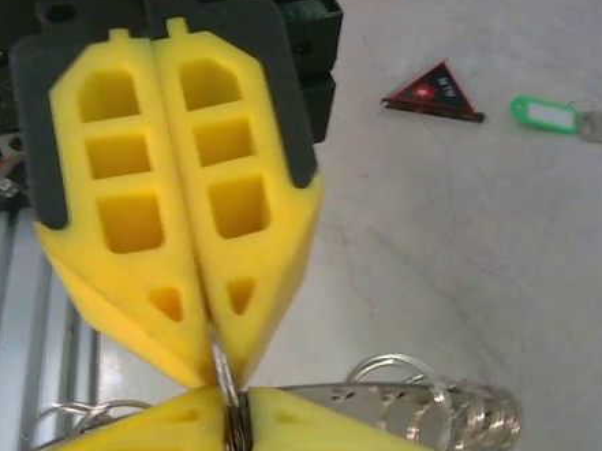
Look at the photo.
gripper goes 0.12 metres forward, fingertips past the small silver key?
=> nope
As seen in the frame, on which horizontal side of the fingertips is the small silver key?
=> right
